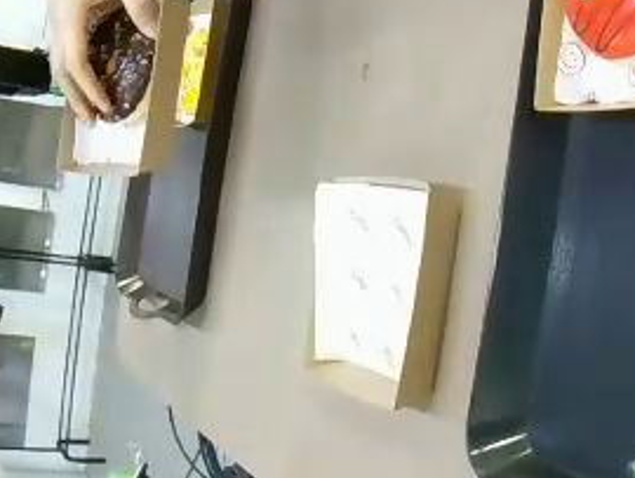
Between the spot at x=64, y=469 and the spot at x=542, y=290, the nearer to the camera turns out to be the spot at x=542, y=290.
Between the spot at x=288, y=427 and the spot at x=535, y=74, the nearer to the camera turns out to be the spot at x=535, y=74.
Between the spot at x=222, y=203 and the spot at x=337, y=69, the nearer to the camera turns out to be the spot at x=337, y=69.
